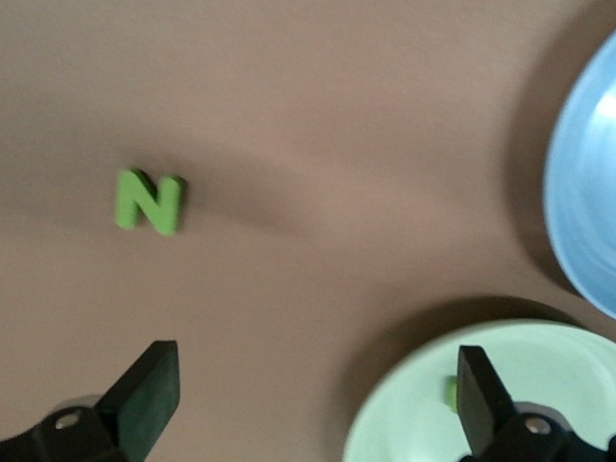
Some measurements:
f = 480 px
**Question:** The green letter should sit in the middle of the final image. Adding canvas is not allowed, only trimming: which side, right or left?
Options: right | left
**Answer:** right

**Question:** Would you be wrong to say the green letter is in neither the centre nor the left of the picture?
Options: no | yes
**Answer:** yes

